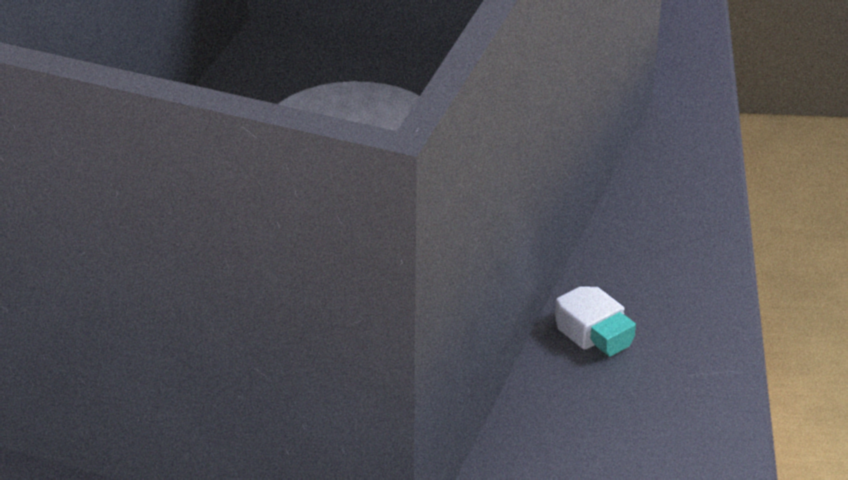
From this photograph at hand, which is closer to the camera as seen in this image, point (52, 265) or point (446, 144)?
point (446, 144)

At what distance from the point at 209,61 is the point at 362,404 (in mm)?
307

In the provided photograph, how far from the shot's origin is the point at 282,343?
708 mm

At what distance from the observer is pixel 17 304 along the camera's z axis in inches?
29.24

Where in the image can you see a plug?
(594,320)

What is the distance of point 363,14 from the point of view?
0.987 m

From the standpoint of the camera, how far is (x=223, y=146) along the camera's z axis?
2.191ft

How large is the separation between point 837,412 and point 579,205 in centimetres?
128.7

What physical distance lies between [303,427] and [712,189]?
0.857 feet

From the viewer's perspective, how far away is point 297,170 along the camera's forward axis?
663mm

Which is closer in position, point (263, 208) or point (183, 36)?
point (263, 208)

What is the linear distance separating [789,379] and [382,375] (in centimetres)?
149.0

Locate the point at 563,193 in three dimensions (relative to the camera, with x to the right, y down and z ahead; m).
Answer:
(0.053, -0.018, 0.842)

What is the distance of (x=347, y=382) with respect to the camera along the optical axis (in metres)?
0.708

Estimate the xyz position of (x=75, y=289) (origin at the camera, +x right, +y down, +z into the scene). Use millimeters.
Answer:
(-115, 16, 728)

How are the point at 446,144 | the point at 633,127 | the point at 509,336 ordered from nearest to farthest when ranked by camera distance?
1. the point at 446,144
2. the point at 509,336
3. the point at 633,127

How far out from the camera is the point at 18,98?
686 mm

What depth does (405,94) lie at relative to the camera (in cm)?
90.3
